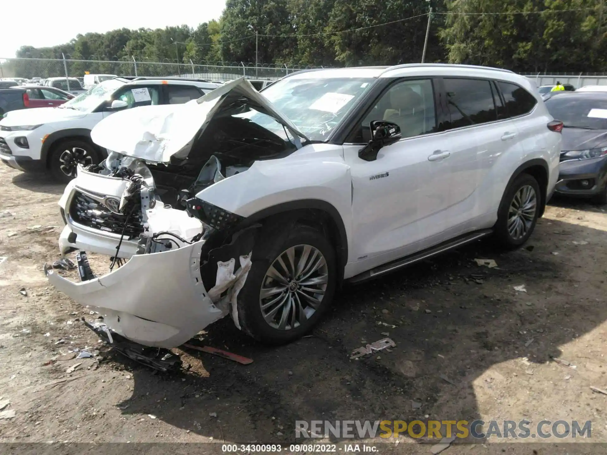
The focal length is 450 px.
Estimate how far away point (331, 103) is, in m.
3.645
